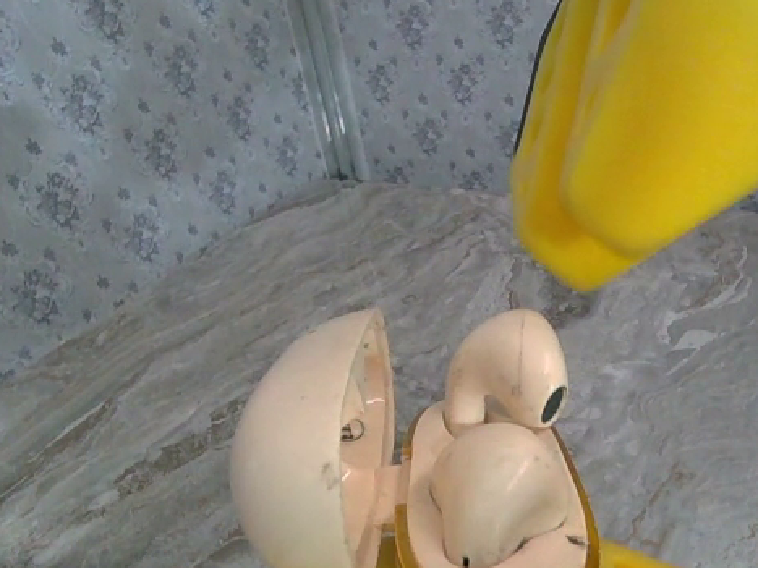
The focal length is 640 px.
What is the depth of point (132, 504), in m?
0.38
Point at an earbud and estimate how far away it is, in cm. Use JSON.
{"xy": [498, 479], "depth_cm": 6.4}
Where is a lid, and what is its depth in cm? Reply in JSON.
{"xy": [315, 439], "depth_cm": 6.2}
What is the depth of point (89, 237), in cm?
57.7
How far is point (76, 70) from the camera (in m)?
0.54
